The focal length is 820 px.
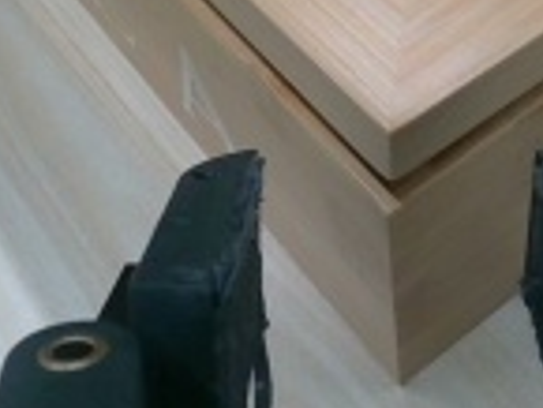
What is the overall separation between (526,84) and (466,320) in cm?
7.4

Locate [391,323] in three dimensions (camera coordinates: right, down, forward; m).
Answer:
(0.021, 0.021, 0.144)

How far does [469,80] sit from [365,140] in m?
0.015

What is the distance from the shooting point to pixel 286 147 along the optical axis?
13.5 centimetres

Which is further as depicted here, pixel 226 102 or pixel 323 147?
pixel 226 102

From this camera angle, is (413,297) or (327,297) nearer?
(413,297)

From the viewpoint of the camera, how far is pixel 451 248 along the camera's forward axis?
0.133 meters

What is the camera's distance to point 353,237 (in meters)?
0.132

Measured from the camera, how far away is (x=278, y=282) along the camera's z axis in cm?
18.8

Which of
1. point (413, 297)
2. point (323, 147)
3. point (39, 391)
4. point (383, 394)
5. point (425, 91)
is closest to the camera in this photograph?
point (39, 391)

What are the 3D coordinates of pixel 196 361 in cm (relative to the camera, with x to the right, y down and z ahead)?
(-0.6, 1.4, 7.3)

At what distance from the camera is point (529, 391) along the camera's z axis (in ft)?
0.550

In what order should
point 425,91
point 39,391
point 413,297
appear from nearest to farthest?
point 39,391 < point 425,91 < point 413,297

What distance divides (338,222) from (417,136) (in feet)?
0.125

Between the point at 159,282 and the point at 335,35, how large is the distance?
0.150ft

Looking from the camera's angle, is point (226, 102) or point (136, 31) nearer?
point (226, 102)

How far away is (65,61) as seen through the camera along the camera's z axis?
235 millimetres

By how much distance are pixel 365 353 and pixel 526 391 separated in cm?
3.4

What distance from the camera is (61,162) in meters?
0.216

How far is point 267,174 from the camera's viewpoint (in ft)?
0.519

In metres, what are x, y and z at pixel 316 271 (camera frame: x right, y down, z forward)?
(0.010, 0.014, 0.175)

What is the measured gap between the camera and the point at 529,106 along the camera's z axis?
0.115m
